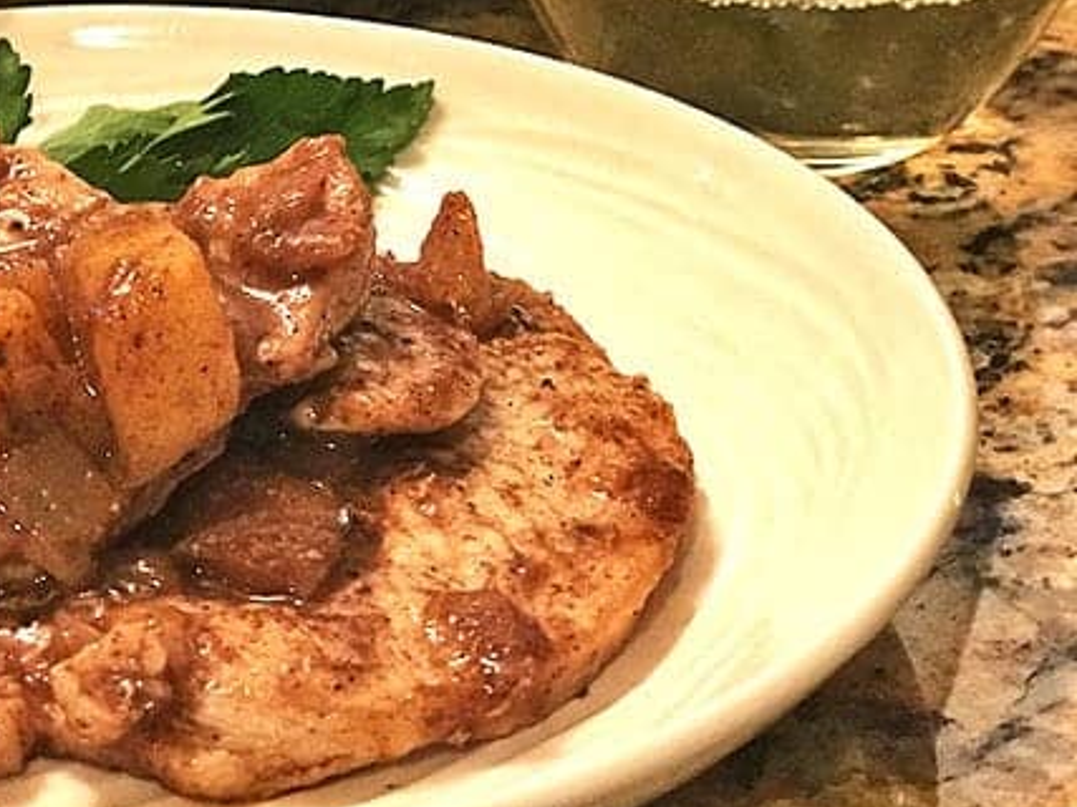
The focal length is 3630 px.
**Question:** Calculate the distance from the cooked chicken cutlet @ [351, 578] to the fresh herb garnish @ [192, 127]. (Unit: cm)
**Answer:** 14.7 cm.

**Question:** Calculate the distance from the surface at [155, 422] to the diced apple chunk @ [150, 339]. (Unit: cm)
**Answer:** 1.1 cm.

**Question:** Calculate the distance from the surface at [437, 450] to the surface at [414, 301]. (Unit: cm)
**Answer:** 3.9 cm.

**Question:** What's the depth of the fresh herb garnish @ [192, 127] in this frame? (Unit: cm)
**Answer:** 60.4 cm.

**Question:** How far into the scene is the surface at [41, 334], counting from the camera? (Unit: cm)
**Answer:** 47.7 cm.

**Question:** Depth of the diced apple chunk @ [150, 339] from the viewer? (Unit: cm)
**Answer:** 47.0 cm.

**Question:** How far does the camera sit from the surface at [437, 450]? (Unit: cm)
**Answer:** 49.9 cm.

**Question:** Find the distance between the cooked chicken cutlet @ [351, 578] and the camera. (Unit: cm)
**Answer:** 47.2 cm.

